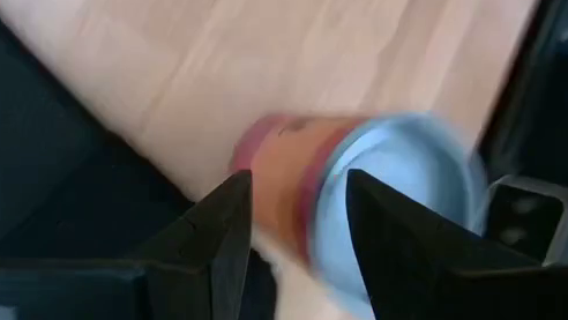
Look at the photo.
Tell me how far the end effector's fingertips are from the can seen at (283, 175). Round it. 1in
